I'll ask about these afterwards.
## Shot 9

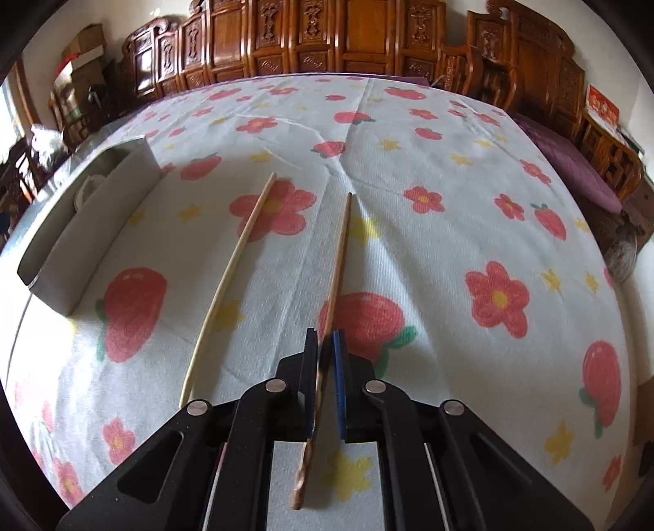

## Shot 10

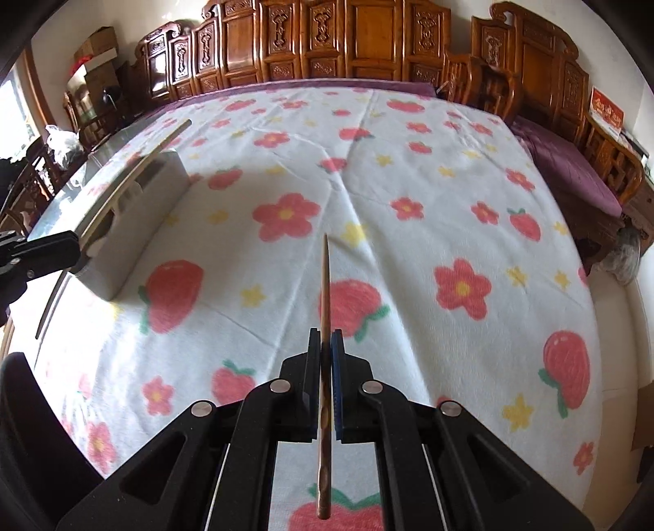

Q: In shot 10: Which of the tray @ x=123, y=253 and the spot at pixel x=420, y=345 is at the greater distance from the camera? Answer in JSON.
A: {"estimate": "tray @ x=123, y=253"}
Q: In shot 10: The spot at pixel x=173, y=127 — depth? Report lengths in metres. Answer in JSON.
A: {"estimate_m": 0.471}
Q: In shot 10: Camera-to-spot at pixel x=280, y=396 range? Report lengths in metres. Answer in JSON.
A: {"estimate_m": 0.073}
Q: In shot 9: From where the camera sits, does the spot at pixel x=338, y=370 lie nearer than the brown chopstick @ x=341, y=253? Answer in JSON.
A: {"estimate": true}
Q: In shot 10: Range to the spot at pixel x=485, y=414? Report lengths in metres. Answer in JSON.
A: {"estimate_m": 0.132}
